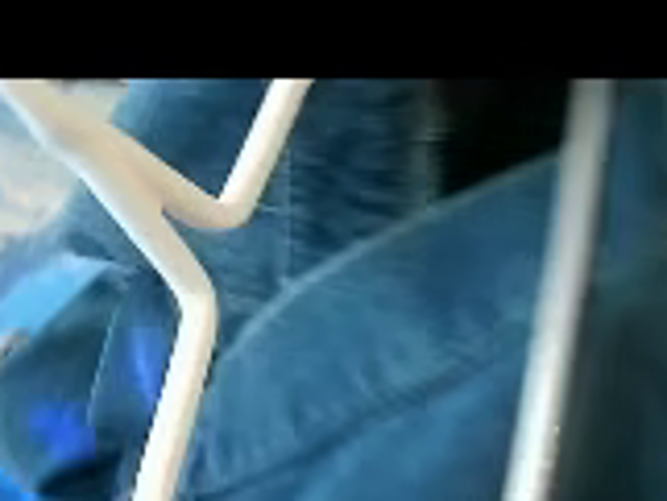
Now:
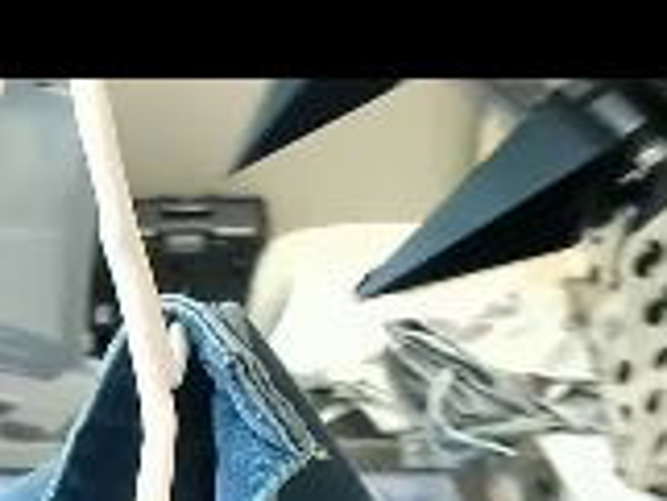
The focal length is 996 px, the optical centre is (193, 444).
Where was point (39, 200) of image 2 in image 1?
out of view
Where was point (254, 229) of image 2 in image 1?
out of view
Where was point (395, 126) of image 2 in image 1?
out of view
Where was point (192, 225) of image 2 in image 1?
out of view
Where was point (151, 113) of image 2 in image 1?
out of view
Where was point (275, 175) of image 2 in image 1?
out of view
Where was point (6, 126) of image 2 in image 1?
out of view
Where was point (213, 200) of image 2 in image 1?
out of view
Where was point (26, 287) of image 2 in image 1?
out of view
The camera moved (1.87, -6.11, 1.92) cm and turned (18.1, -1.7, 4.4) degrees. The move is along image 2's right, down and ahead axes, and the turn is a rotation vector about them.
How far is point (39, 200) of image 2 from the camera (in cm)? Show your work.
Match in image 1: out of view, so can't triangulate
Depth by eye ≈ 167.7 cm
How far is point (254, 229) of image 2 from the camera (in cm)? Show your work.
Match in image 1: out of view, so can't triangulate
Depth by eye ≈ 320.4 cm
